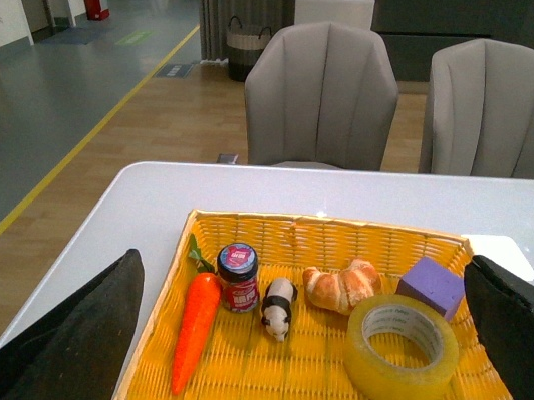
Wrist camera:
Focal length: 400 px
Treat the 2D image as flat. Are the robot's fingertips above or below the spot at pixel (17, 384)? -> above
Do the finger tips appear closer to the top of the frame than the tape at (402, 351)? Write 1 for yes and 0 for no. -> 1
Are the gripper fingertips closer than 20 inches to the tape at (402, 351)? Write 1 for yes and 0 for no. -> 1
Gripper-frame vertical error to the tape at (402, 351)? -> 12.6 inches down
